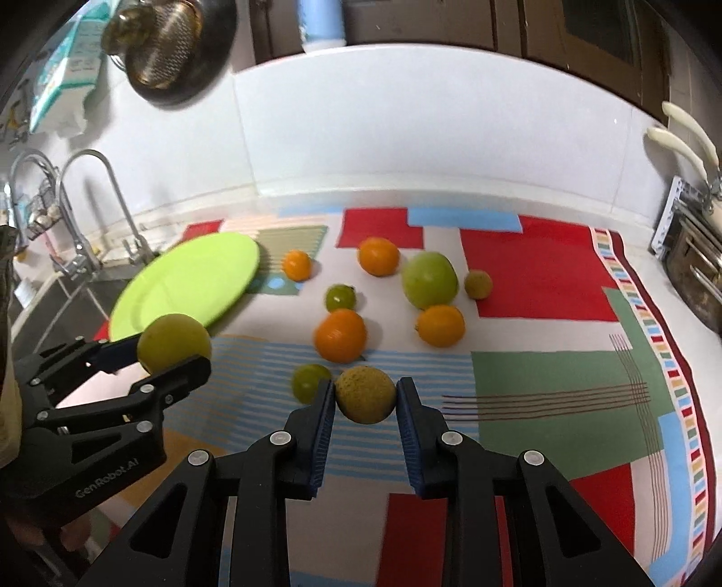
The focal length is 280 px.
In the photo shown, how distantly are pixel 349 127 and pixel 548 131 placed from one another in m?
0.275

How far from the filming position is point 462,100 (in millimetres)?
261

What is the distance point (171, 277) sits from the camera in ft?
1.029

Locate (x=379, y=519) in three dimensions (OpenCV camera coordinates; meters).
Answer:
(0.009, 0.120, 0.127)

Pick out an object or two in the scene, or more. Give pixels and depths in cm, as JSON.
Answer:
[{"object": "small rough-skinned yellowish fruit", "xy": [366, 394], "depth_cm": 10.8}]

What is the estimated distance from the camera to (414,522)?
0.408 feet

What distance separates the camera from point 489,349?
0.681ft

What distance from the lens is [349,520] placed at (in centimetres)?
12.8

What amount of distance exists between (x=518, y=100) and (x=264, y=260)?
1.287 ft

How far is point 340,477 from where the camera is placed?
0.148 meters

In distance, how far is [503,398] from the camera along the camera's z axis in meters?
0.175

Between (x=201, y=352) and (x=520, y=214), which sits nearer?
(x=201, y=352)

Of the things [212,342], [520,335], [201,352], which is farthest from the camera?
[212,342]

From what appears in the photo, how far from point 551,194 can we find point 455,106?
189 millimetres

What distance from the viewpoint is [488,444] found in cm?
15.3

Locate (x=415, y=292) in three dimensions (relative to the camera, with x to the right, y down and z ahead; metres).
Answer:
(0.042, -0.015, 0.226)

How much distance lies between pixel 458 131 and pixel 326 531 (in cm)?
42.4

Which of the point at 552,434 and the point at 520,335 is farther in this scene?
the point at 520,335
